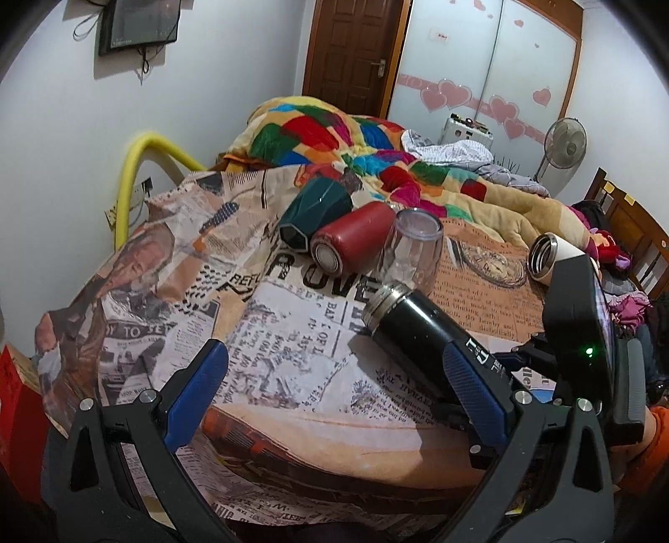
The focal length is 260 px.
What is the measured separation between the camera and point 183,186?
560mm

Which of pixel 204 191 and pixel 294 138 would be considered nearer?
pixel 204 191

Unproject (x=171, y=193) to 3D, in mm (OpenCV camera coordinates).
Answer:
(-390, -182, 506)

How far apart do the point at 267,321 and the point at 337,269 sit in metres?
0.091

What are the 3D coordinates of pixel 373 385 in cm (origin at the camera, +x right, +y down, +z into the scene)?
(3.5, 10.5, 21.5)

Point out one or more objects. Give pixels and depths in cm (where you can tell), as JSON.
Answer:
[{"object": "newsprint-covered bed", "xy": [292, 333], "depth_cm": 24.4}, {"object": "inverted clear glass", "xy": [411, 250]}]

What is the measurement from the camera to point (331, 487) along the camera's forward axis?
0.576 feet

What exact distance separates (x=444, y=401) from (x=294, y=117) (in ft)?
2.602

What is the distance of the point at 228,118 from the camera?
147.4cm

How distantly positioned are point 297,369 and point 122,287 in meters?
0.306

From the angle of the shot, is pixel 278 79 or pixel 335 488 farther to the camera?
pixel 278 79

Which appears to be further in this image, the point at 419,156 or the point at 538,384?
the point at 419,156

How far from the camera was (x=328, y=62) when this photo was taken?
2.038 metres

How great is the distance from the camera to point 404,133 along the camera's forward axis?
963 mm

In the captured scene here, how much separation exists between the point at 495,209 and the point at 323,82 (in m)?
2.471

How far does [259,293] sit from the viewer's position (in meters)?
0.275

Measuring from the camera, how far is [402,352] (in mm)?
199

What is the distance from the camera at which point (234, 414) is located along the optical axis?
180 millimetres
